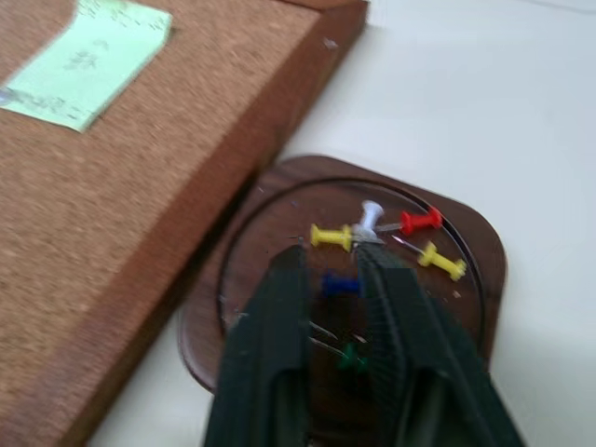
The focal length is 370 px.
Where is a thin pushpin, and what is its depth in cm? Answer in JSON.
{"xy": [429, 256], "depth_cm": 11.6}
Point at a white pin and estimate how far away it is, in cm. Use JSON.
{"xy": [373, 209], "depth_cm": 12.7}
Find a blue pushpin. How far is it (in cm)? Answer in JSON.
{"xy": [333, 284], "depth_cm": 11.5}
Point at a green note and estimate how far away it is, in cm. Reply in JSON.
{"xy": [71, 81], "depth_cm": 16.0}
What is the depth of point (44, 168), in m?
0.137
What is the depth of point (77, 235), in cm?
12.2
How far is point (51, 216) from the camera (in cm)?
12.6
